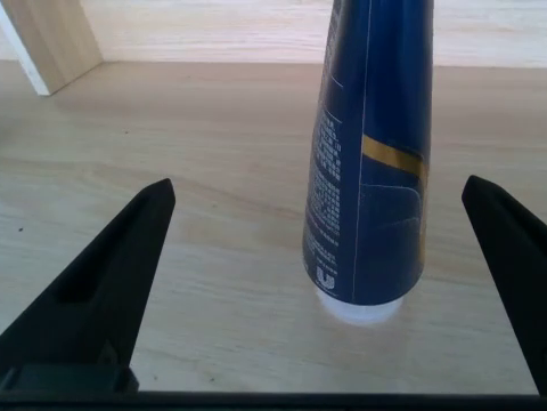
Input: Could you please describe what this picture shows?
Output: A dark blue tube with a white cap stands cap-down on a pale wooden surface, between the two black fingers of a gripper.
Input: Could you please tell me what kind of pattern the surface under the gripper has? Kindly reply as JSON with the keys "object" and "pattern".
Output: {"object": "surface", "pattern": "wood grain"}
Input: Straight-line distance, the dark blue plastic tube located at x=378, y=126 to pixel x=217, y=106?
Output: 29.3 cm
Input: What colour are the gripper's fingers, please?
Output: The gripper's fingers are black.
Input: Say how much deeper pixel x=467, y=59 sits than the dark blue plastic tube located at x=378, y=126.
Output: 27.3 cm
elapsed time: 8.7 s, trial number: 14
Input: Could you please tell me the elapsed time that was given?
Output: The elapsed time given is 8.7 s.
